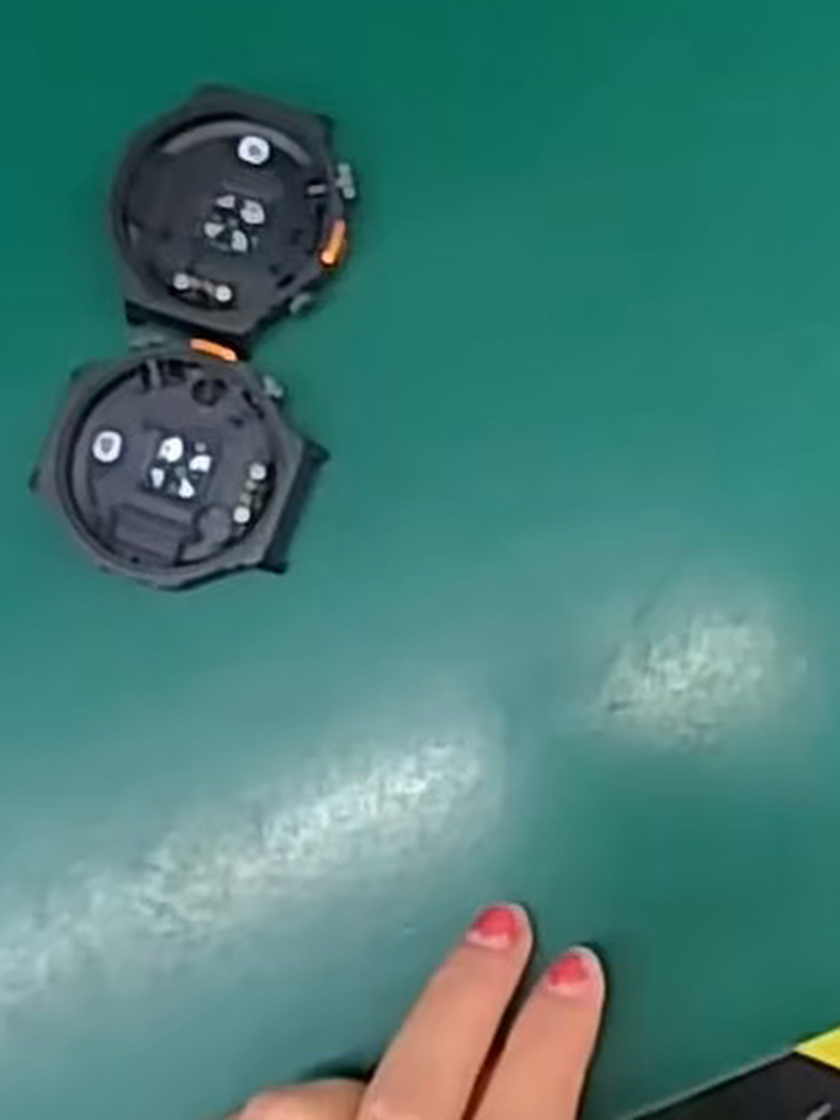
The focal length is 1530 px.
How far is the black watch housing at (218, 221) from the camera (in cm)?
32.6
